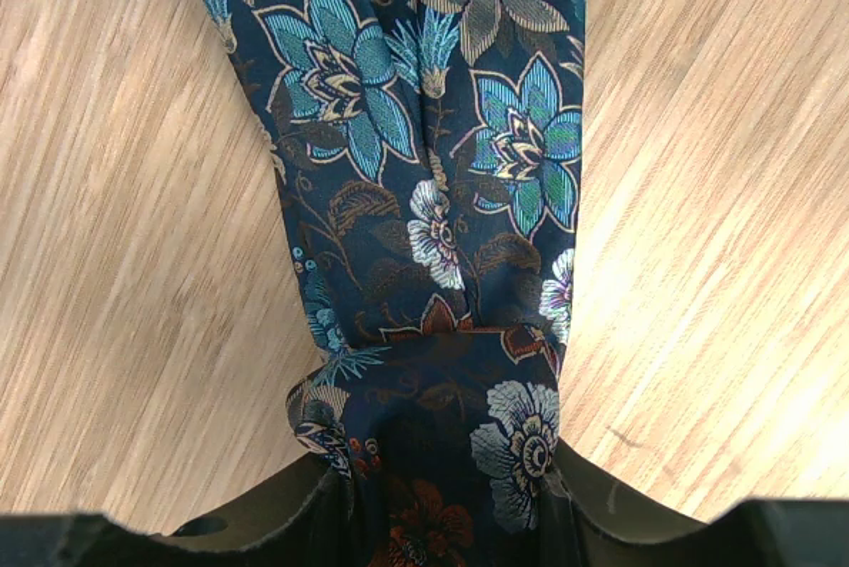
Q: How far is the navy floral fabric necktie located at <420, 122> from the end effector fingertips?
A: About 73 mm.
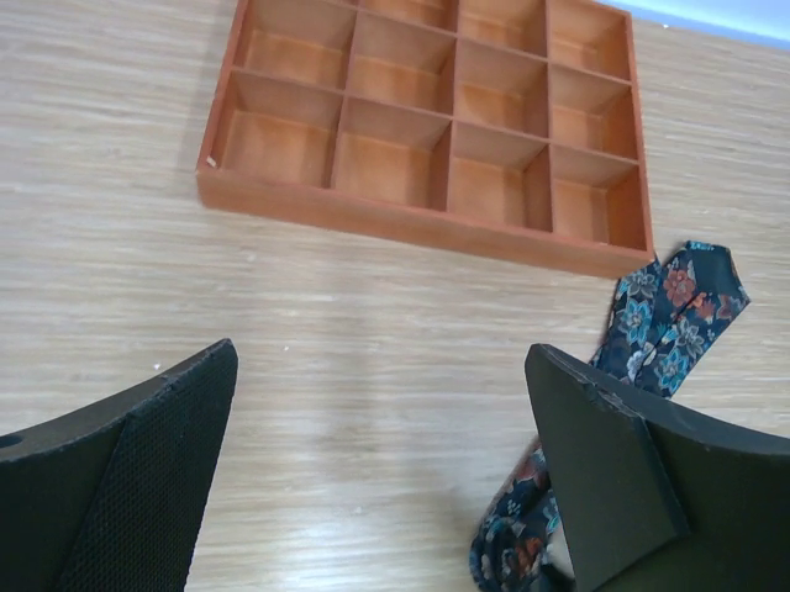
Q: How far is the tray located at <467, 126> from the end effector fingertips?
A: About 280 mm.
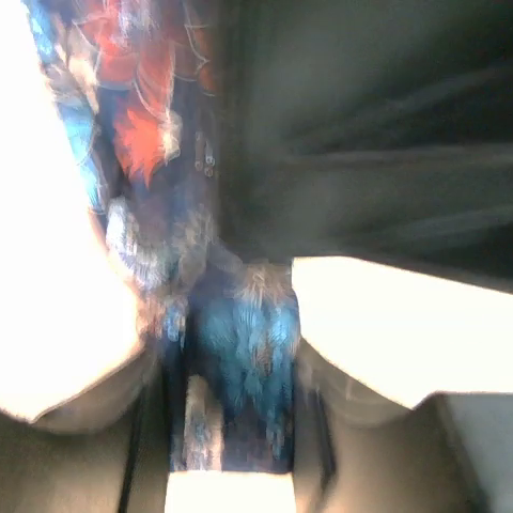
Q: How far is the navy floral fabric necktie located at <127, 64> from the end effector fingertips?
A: About 85 mm.
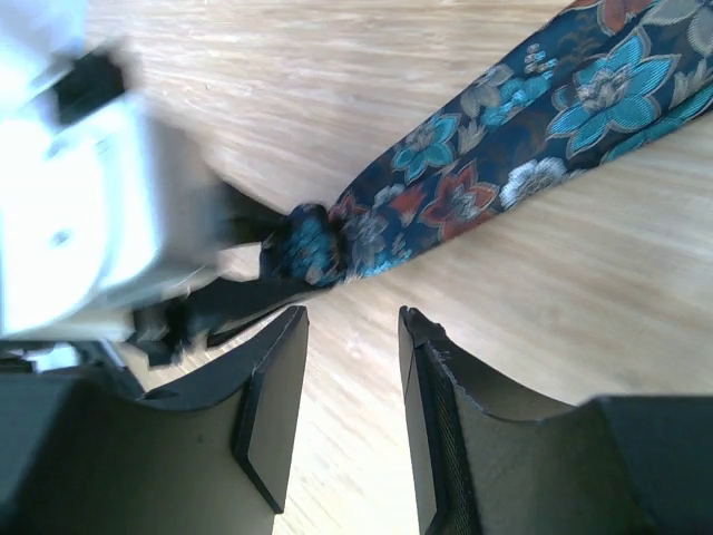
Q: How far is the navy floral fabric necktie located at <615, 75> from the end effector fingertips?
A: About 124 mm.
